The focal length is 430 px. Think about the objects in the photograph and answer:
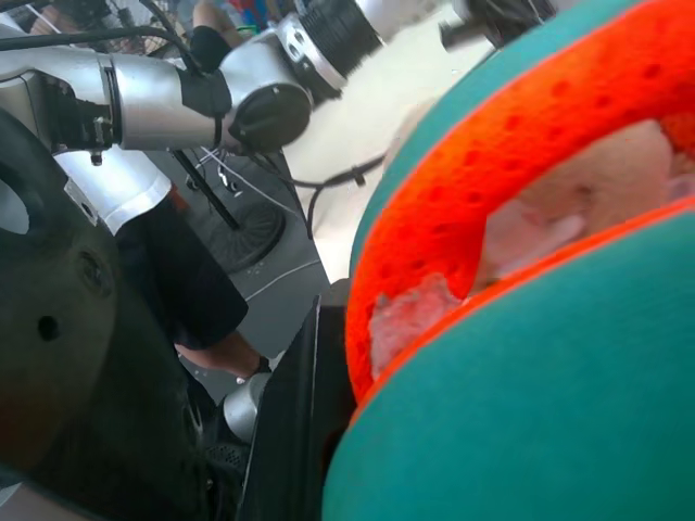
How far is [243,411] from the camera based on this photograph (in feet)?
1.506

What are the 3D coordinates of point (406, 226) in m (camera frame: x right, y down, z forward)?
(0.010, -0.005, 0.063)

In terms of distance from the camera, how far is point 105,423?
0.156 meters

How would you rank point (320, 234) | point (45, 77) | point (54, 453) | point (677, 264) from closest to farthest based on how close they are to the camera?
point (677, 264) < point (54, 453) < point (45, 77) < point (320, 234)

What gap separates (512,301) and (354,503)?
3.2cm

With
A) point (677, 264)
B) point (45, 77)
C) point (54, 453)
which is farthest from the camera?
point (45, 77)

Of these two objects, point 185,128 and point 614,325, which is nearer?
point 614,325

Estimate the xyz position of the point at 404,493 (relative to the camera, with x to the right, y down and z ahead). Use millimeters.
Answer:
(7, 28, 51)

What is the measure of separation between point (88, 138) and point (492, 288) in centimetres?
31.9

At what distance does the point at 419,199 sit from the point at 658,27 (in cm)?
3.7

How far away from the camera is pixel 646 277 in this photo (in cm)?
4.6

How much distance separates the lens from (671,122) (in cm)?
6.4

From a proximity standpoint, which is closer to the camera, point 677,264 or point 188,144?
point 677,264

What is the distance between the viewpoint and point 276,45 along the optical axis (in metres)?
0.329

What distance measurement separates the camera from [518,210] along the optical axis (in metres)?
0.068

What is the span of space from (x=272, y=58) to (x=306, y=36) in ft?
0.101

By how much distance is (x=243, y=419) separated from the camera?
1.498 feet

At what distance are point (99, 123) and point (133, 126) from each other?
0.070ft

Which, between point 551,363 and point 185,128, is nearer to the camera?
point 551,363

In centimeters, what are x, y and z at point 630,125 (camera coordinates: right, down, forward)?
(4.3, -2.0, 6.4)

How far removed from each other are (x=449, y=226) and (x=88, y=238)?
17.4 centimetres

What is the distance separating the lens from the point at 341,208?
46.9 cm

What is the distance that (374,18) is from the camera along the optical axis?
0.314 meters
